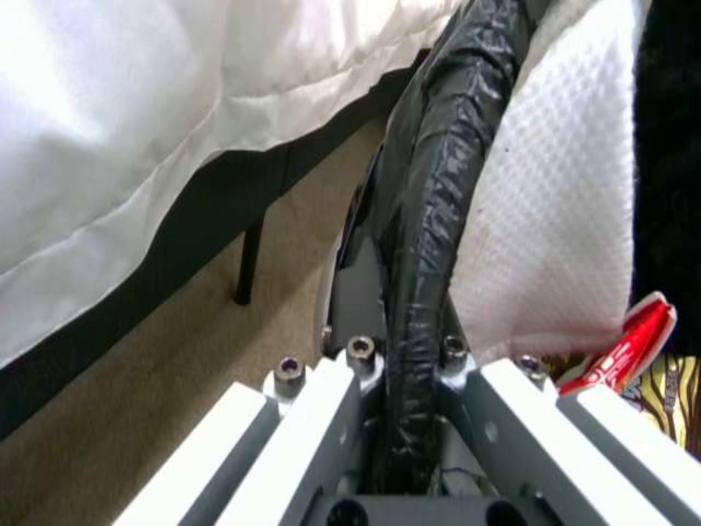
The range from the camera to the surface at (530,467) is 70 mm.
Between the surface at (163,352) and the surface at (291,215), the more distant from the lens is the surface at (291,215).
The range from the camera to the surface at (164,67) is 149 mm.
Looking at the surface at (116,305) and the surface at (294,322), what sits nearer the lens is the surface at (116,305).
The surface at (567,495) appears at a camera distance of 62 mm.
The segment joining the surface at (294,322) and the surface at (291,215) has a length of 213 mm.
